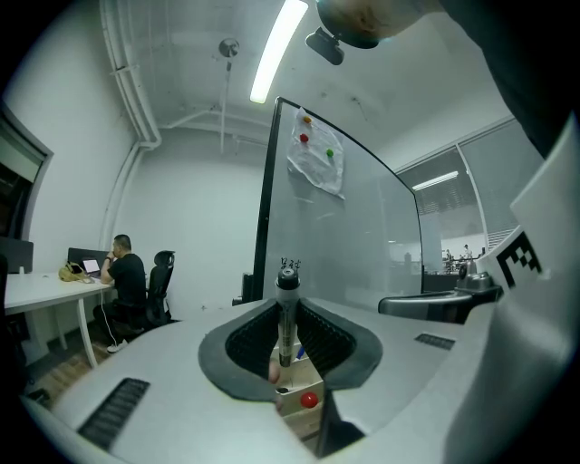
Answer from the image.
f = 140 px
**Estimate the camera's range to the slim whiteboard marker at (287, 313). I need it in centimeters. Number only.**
9.5

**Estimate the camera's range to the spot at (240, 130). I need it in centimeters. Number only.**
206.4

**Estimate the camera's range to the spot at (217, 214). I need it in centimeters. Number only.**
190.5

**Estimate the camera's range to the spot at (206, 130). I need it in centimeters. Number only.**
196.1

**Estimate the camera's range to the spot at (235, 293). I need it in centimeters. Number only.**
183.0

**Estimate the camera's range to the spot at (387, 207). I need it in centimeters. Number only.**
55.6

